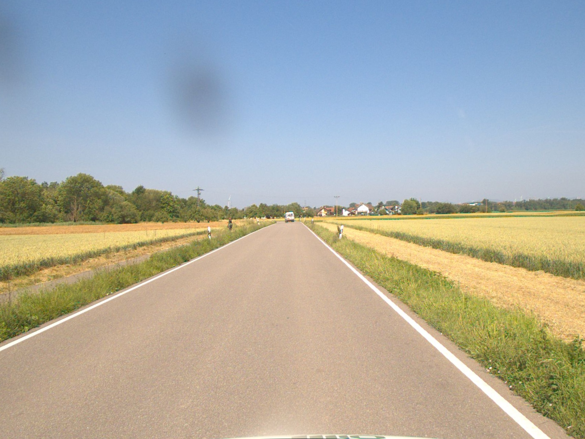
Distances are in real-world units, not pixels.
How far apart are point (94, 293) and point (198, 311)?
3.43m

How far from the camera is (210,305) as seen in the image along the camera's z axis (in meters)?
10.5

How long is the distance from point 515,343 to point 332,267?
11.7 metres

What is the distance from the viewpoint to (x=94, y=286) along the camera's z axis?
12.2 m

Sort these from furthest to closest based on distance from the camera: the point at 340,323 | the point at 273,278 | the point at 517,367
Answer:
the point at 273,278 → the point at 340,323 → the point at 517,367

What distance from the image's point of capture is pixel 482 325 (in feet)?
23.6

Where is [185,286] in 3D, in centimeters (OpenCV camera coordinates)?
(-246, 147, 1369)

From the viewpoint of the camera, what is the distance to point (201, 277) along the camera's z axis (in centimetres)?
1585

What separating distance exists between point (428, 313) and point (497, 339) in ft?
8.76

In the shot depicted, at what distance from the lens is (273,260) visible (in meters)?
20.3

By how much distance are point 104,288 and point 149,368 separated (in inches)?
285

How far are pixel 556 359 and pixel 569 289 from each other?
1050 cm

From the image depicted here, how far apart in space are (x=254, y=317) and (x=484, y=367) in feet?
12.9

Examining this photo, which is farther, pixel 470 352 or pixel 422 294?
pixel 422 294

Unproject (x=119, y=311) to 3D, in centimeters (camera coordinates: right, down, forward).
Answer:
(-306, 155, 1053)

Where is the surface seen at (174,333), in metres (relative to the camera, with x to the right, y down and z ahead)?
(-1.58, 1.46, 8.00)

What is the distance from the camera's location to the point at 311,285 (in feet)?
43.1

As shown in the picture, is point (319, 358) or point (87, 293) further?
point (87, 293)

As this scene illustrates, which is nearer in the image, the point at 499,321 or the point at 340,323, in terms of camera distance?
the point at 499,321

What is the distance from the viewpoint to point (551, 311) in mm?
11291

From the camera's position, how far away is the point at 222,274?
52.8ft

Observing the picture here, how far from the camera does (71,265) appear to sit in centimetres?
2358

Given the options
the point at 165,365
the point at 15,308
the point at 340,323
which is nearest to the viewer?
the point at 165,365
